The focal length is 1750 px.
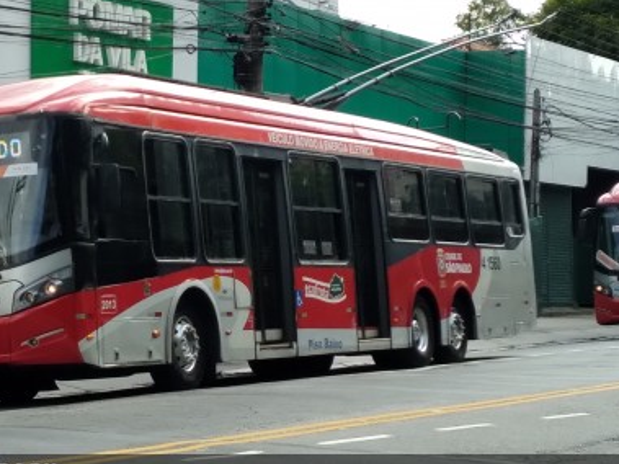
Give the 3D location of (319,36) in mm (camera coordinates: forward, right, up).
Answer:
(38770, 217, 4321)

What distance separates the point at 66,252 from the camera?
1697cm

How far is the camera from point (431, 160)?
82.8 feet

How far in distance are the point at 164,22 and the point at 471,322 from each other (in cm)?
1155

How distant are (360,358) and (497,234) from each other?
3615 millimetres

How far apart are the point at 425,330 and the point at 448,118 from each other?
2335cm

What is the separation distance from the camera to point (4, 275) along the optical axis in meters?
16.8

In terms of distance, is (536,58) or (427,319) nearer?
(427,319)

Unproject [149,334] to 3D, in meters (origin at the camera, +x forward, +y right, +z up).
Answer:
(18.07, -1.65, -1.05)

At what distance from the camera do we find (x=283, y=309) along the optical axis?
20894mm

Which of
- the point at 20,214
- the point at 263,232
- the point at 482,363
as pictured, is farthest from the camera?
the point at 482,363

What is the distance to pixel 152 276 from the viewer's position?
18.2 m

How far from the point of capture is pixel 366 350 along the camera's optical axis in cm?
2287

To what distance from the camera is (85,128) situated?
17.2 m

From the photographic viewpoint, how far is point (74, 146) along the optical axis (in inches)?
672

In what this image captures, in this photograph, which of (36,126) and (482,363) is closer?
(36,126)

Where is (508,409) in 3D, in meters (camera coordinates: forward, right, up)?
(16.08, 1.83, -1.63)

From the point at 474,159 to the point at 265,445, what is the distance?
14.5 metres

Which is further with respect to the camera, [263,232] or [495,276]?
[495,276]

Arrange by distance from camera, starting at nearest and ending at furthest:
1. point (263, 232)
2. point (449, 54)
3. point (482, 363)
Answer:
point (263, 232), point (482, 363), point (449, 54)

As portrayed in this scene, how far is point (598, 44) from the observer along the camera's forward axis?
6293 cm

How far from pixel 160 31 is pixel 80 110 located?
17.6 metres

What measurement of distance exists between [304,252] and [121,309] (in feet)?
14.0
